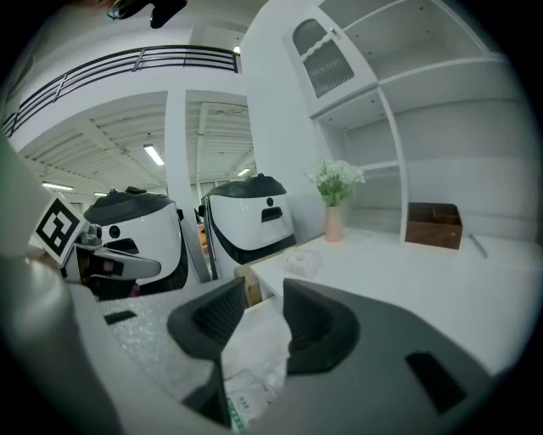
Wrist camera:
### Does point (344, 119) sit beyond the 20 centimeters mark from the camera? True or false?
true

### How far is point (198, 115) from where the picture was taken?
163.2 centimeters

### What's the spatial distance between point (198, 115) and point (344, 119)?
226.2 centimeters

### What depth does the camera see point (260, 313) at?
33.0 centimeters

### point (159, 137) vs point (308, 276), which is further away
point (159, 137)

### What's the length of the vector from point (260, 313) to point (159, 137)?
319.0 centimeters

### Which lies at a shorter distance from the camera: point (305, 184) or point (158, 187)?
point (305, 184)

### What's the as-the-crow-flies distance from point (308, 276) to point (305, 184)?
74.2 centimeters

